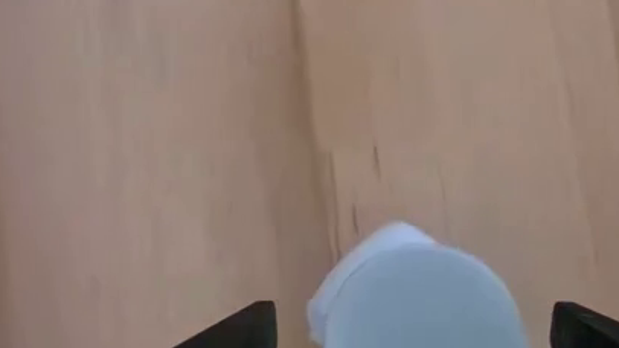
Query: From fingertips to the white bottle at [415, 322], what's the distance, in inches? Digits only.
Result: 0.5
